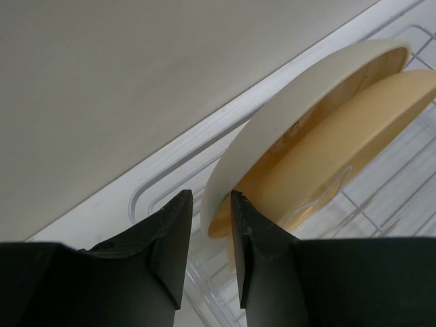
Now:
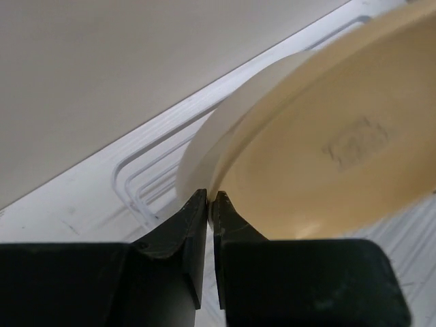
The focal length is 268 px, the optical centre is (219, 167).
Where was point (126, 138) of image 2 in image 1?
[155, 156]
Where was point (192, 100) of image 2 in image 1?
[226, 110]
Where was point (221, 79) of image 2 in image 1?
[259, 84]
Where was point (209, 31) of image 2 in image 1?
[242, 30]
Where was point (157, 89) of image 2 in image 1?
[185, 101]
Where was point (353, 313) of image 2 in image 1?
on the gripper
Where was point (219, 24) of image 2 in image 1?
[254, 20]
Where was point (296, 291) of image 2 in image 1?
on the gripper
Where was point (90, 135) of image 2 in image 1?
[115, 155]
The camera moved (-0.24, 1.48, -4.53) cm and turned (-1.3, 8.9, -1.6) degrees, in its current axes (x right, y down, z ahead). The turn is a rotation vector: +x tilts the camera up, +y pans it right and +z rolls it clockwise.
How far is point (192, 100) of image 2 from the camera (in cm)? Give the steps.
In image 1: (226, 110)
Lens distortion: small
Corrected for the turn = (226, 110) rotated by (1.3, -8.9, 1.6) degrees = (186, 103)
Parallax in x = 186 - 192 = -6 px, too small to triangulate
Depth by eye: about 39.1 cm
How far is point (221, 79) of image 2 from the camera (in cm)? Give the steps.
In image 1: (259, 84)
Lens distortion: small
Corrected for the turn = (259, 84) rotated by (1.3, -8.9, 1.6) degrees = (220, 79)
Parallax in x = 220 - 221 = -1 px, too small to triangulate
Depth by eye: about 41.6 cm
